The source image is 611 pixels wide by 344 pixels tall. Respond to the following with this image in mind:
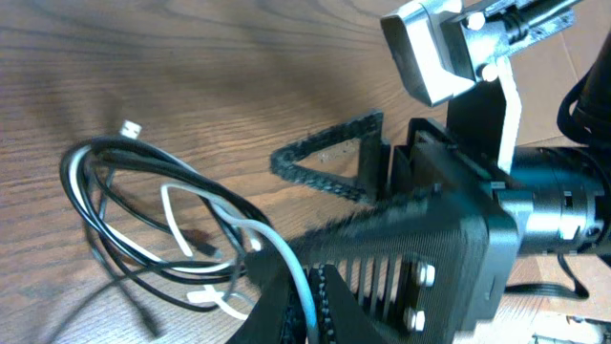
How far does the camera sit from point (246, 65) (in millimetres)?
372

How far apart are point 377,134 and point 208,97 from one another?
0.214m

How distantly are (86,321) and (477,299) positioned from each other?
0.285 metres

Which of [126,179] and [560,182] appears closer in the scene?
[560,182]

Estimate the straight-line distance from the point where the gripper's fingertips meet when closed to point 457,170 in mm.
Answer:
76

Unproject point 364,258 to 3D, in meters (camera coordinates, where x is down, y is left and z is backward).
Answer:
(0.028, -0.018, -0.102)

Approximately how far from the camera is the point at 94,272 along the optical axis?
25.3 cm

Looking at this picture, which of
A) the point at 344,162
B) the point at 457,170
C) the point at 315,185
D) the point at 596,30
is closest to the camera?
the point at 457,170

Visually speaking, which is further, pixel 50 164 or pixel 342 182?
pixel 50 164

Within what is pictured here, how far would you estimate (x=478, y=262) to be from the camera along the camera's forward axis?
9.2 cm

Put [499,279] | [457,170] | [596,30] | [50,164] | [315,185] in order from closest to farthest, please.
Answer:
[499,279] → [457,170] → [315,185] → [50,164] → [596,30]

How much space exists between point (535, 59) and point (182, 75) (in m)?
0.696

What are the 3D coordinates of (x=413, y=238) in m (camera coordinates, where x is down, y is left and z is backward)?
(0.021, -0.033, -0.097)

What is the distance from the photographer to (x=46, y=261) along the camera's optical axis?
0.780 ft

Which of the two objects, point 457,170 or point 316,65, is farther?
point 316,65

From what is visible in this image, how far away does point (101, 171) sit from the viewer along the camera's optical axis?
0.877ft

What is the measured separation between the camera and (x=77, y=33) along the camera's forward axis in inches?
10.86

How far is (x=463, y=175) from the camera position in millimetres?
120

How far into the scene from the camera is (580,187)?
0.136m

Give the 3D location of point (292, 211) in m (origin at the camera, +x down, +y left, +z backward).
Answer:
(0.047, 0.018, -0.373)

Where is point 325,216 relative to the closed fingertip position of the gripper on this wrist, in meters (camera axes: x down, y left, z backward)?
(0.023, -0.023, -0.305)

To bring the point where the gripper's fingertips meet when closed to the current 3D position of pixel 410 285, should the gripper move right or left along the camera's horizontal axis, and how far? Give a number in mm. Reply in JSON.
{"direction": "right", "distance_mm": 36}

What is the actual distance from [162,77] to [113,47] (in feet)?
0.160

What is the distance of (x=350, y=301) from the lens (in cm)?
7.0

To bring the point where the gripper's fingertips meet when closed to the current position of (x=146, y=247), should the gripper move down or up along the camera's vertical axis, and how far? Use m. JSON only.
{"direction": "down", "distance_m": 0.034}

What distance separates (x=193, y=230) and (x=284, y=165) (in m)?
0.153

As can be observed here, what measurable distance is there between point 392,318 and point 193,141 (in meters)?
0.268
